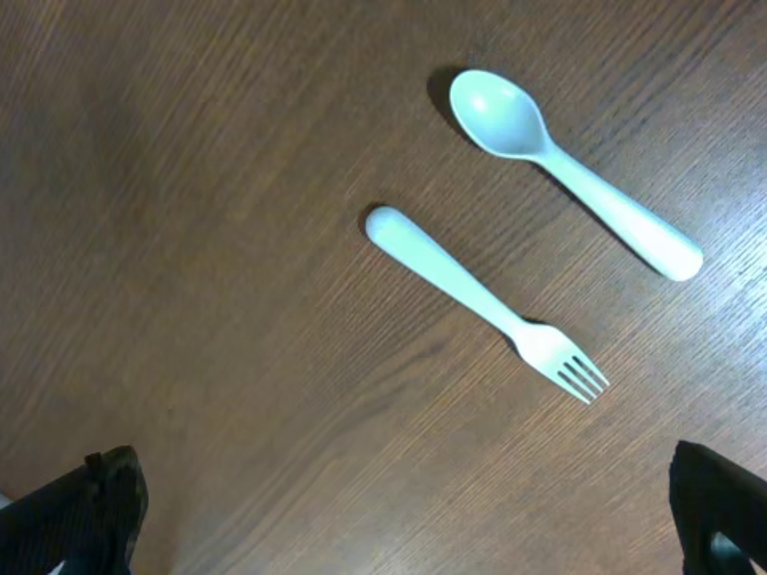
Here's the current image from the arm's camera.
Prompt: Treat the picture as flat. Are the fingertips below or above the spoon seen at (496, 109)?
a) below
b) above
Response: a

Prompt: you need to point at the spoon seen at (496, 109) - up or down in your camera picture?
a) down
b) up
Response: b

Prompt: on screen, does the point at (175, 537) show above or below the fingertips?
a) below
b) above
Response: a

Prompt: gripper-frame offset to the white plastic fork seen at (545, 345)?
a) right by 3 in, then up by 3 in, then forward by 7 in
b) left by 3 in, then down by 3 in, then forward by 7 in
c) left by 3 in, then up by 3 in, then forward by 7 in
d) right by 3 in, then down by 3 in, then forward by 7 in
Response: d

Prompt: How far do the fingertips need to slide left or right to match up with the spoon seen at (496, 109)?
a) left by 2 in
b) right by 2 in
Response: b

